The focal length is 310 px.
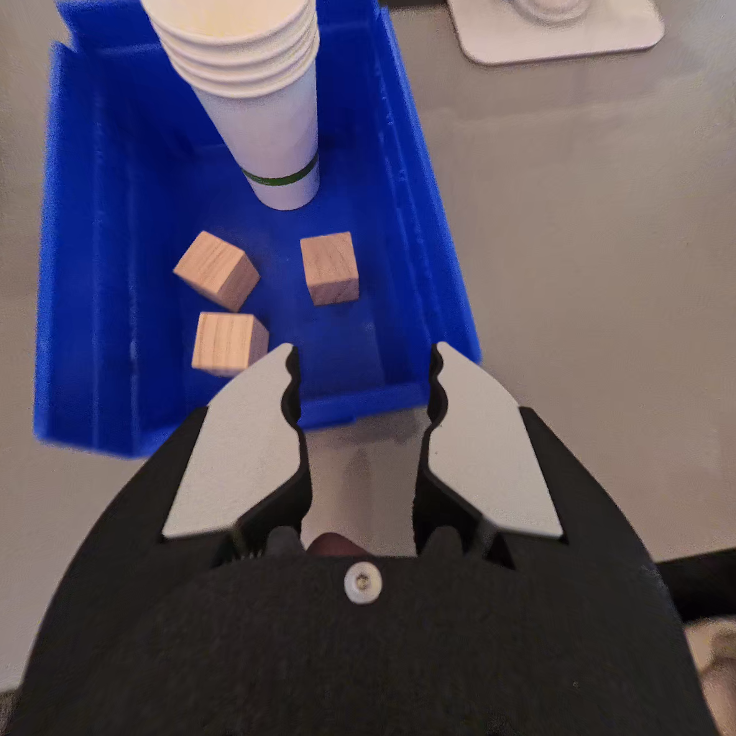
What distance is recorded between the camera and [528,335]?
0.871 ft

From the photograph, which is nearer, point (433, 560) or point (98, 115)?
point (433, 560)

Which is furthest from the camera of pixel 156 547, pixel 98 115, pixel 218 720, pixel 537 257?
pixel 537 257

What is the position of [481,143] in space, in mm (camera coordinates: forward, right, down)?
(308, 113, -224)

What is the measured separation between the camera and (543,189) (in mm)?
297

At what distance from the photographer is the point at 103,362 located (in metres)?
0.179

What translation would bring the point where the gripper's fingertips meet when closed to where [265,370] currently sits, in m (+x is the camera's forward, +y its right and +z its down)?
(-0.038, -0.034, 0.010)

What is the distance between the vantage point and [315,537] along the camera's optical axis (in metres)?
0.229

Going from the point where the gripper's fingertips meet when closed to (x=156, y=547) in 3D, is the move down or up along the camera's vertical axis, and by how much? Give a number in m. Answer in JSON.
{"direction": "down", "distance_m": 0.043}

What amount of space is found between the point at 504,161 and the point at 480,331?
180 mm

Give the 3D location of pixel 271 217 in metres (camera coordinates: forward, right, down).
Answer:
(0.283, -0.089, -0.138)

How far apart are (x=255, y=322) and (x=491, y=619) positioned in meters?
0.217

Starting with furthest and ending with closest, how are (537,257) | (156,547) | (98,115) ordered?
(537,257)
(98,115)
(156,547)

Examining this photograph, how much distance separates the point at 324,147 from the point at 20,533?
0.402 m

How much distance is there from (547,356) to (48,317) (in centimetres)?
33.1

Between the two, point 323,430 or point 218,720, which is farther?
point 323,430

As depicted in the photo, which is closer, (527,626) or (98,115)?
(527,626)

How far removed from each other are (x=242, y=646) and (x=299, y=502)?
0.031m

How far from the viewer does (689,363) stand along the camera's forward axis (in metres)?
0.262

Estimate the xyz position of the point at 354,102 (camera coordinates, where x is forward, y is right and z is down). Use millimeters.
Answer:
(279, -12, -241)

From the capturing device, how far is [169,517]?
62mm

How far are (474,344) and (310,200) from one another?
22.2cm

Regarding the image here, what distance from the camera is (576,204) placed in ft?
0.966

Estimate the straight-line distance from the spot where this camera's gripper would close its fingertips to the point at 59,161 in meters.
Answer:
0.210

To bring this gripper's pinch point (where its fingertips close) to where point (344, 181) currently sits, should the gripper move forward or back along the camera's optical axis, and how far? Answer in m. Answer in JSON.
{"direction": "forward", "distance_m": 0.149}

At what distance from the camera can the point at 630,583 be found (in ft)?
0.172

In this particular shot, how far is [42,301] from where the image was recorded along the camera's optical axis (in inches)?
6.19
